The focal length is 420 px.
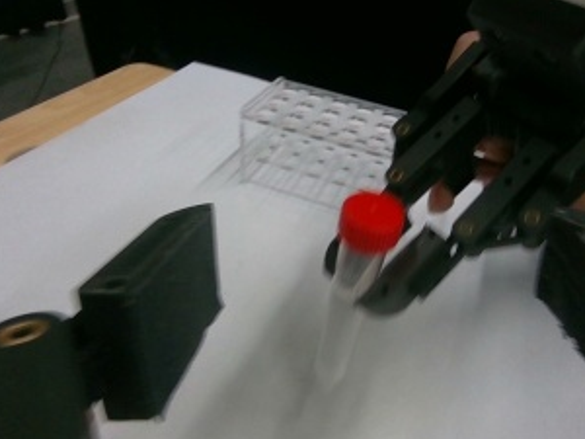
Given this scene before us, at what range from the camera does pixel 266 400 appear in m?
0.24

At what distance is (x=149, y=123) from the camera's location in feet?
1.53

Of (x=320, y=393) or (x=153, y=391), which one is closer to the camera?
(x=153, y=391)

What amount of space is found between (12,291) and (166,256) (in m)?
0.27

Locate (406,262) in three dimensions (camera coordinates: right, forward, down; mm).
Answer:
(42, 153, 16)

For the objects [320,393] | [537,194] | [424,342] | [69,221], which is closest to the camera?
[537,194]

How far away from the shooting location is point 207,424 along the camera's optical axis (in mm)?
234

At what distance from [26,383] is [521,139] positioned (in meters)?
0.17

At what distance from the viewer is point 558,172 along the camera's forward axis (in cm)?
14.1

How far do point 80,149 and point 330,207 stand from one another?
0.24 metres

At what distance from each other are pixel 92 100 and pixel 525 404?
547mm

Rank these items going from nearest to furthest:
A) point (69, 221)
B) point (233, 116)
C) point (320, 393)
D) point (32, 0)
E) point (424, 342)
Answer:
point (320, 393) → point (424, 342) → point (69, 221) → point (233, 116) → point (32, 0)

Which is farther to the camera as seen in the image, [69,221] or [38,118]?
[38,118]

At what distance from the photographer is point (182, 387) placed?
0.817ft

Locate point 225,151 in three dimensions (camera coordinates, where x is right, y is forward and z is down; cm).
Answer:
(-6.7, 43.7, -6.9)

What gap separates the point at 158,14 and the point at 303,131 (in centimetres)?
122.3

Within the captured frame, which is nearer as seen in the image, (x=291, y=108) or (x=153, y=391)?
(x=153, y=391)

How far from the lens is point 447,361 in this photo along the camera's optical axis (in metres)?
0.27

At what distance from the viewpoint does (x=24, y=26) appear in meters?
2.16

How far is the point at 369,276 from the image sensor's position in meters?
0.15

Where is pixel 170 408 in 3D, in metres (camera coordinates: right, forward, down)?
(-0.066, 0.240, 0.103)

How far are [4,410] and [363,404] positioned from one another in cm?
21.8

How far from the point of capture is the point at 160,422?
0.769ft
